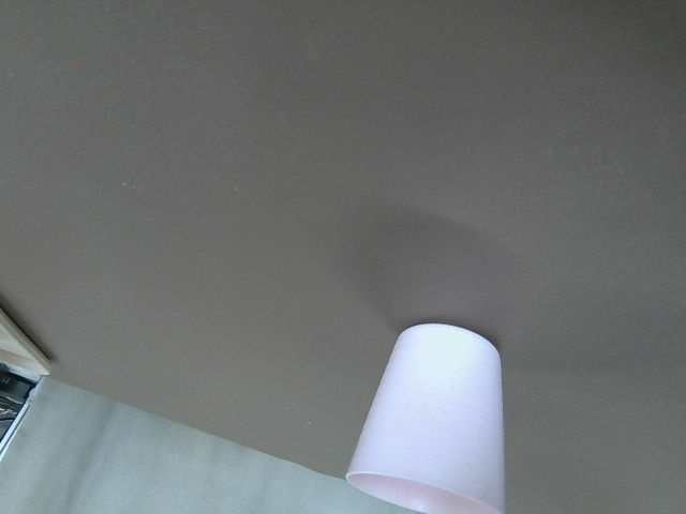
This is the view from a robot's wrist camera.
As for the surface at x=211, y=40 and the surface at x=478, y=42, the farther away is the surface at x=211, y=40.
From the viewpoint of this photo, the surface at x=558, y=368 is 27.3 centimeters away.
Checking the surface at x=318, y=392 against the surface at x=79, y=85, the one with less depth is the surface at x=79, y=85.
